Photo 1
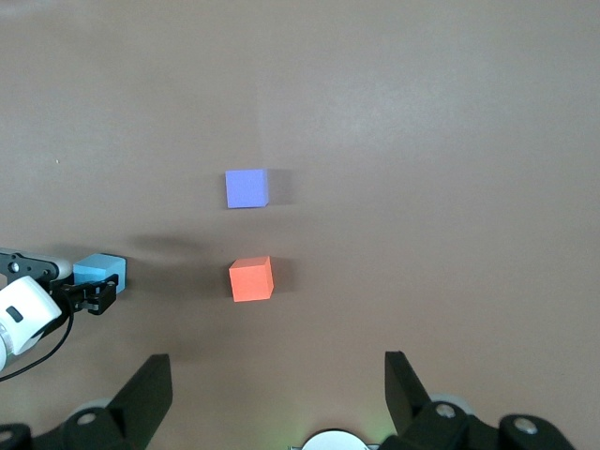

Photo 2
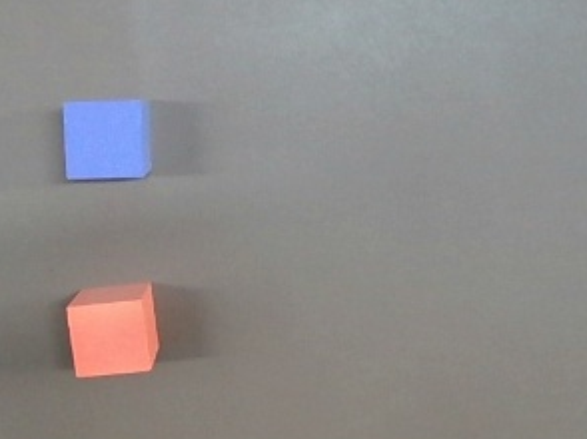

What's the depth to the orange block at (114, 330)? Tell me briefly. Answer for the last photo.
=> Looks like 61.9 cm.
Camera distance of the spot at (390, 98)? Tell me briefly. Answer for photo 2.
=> Around 65.9 cm.
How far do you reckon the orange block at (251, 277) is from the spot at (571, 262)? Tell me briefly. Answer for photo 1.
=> approx 57.3 cm
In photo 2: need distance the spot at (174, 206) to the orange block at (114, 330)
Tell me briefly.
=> 11.8 cm or so.
